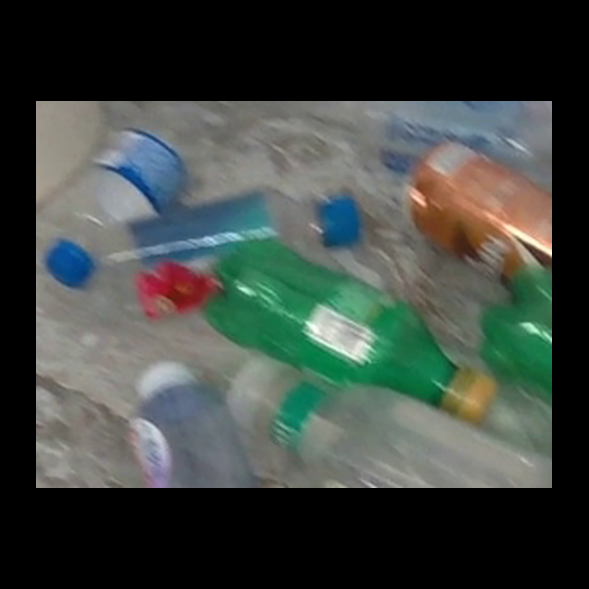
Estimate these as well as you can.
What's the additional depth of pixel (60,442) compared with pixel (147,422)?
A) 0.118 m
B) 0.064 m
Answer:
B
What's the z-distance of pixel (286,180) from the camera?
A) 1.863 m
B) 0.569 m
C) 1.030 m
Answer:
B
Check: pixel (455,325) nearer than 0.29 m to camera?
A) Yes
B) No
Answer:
B
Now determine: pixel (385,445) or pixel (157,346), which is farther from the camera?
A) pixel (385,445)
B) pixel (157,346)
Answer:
B
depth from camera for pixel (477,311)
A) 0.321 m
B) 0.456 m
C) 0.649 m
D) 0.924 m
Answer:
B
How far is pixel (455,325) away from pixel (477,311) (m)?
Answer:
0.016 m.
